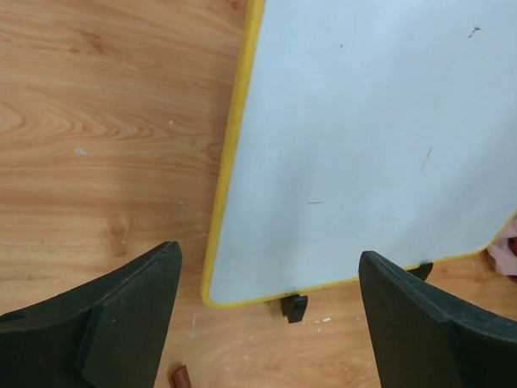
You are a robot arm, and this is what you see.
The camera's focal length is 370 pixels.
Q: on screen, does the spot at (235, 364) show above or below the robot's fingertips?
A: below
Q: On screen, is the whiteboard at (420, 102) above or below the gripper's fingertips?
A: above
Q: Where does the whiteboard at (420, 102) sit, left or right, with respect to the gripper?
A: right
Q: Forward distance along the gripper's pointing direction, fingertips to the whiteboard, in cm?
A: 11.6 centimeters
